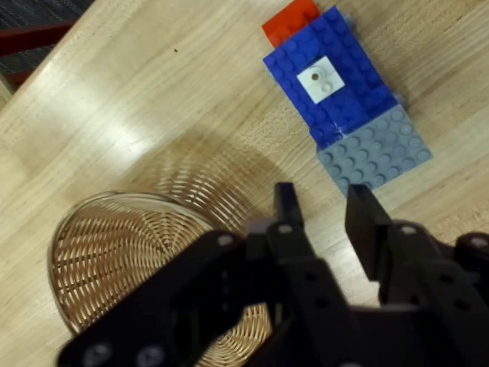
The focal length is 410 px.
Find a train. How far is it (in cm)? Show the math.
Location: (333, 79)
Edges: (299, 114), (377, 70)
Apparent size = √((377 − 299)² + (114 − 70)²) = 90 px
Real size ≈ 4.5 cm
Depth = focal length × real size ÷ apparent size = 410 × 4.5 ÷ 90 = 20.5 cm
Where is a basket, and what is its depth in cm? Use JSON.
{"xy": [116, 246], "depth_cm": 32.1}
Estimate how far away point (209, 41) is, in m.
0.262
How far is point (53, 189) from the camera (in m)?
0.326
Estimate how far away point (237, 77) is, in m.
0.266
